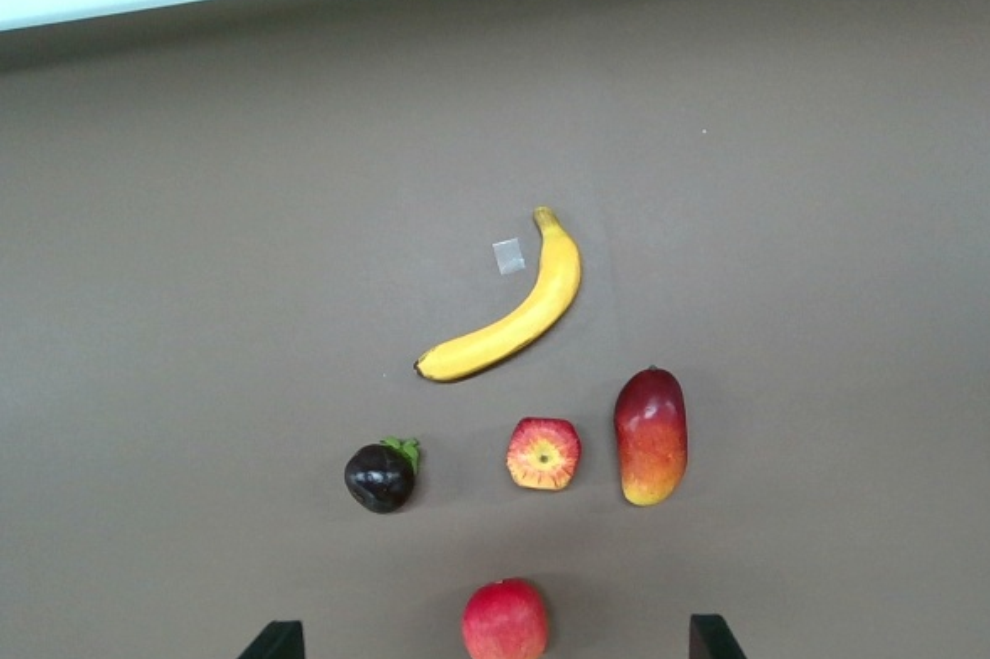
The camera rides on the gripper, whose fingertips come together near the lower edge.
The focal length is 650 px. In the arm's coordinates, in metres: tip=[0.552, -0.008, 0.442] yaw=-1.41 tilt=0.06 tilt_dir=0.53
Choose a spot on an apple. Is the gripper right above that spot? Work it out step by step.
Apple: at (543, 456)
Where the gripper would land: (541, 442)
Offset right in the picture ≈ 0.002 m
Offset up in the picture ≈ -0.012 m
Picture right, in the arm's axes = (cos(yaw), sin(yaw)) = (cos(-1.41), sin(-1.41)) = (0.160, -0.987)
Picture up, in the arm's axes = (-sin(yaw), cos(yaw)) = (0.987, 0.160)
Move = offset right × picture right + offset up × picture up = 0.002 × (0.160, -0.987) + (-0.012) × (0.987, 0.160) = (-0.012, -0.004) m
New position = tip + move = (0.552, -0.008) + (-0.012, -0.004) = (0.540, -0.012) m
Length of the move = √((-0.012)² + (-0.004)²) = 0.013 m
Lined up (within 0.02 m)? 0.013 < 0.02, so yes
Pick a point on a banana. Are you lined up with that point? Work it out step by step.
Banana: at (515, 313)
Where the gripper would land: (541, 442)
Offset right in the picture ≈ -0.021 m
Offset up in the picture ≈ 0.112 m
Picture right, in the arm's axes = (cos(yaw), sin(yaw)) = (cos(-1.41), sin(-1.41)) = (0.160, -0.987)
Picture up, in the arm's axes = (-sin(yaw), cos(yaw)) = (0.987, 0.160)
Move = offset right × picture right + offset up × picture up = -0.021 × (0.160, -0.987) + 0.112 × (0.987, 0.160) = (0.107, 0.039) m
New position = tip + move = (0.552, -0.008) + (0.107, 0.039) = (0.659, 0.031) m
Length of the move = √(0.107² + 0.039²) = 0.114 m
Lined up (within 0.02 m)? 0.114 ≥ 0.02, so no
